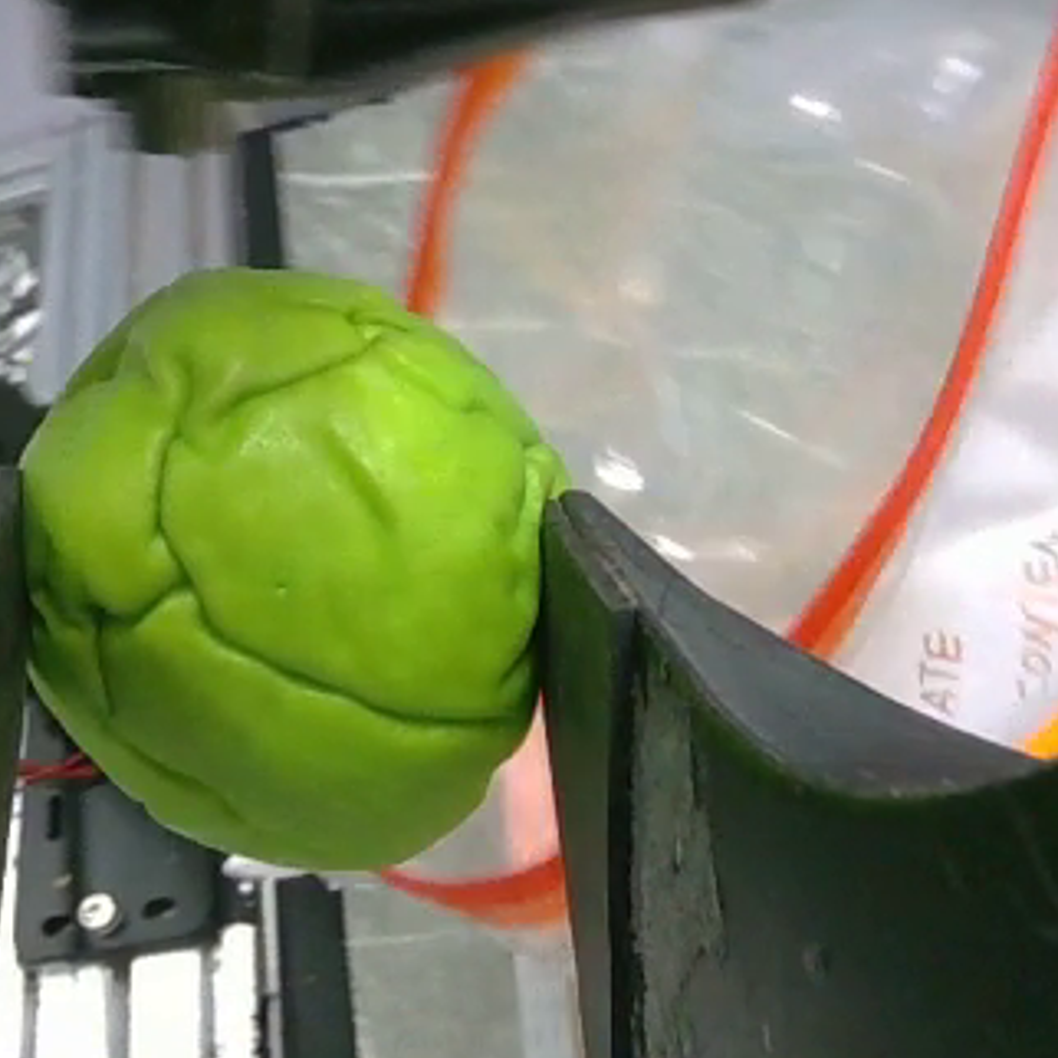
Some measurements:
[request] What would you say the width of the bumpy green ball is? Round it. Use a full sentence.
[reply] The estimated width of the bumpy green ball is 2 in.
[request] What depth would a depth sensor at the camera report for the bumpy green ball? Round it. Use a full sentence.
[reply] The bumpy green ball has a depth from the camera of 5 in.
